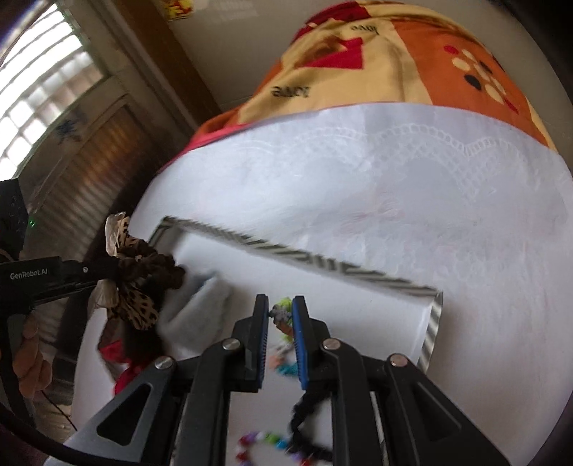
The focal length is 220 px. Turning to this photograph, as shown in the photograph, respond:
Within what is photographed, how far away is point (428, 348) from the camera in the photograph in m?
0.108

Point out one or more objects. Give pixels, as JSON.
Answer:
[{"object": "colourful beaded bracelet", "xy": [283, 314]}]

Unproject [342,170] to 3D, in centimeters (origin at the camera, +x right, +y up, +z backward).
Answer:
(6.5, 7.3, -20.1)

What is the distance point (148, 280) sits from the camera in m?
0.190

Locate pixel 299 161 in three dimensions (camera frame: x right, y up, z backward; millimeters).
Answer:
(25, 90, -226)

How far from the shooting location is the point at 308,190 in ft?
0.707

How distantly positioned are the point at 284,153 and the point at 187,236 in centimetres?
17.1

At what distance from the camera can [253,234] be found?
9.38 inches

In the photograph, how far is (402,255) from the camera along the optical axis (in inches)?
6.73

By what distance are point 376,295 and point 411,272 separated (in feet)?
0.126

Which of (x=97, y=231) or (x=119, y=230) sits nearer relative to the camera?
(x=119, y=230)

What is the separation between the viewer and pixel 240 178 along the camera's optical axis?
0.261 m

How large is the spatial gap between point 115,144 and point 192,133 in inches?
10.28

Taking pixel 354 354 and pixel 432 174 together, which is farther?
pixel 432 174

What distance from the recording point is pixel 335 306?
0.176m

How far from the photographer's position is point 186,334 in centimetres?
17.1

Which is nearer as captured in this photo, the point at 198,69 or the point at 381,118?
the point at 381,118

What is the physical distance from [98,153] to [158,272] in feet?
1.360
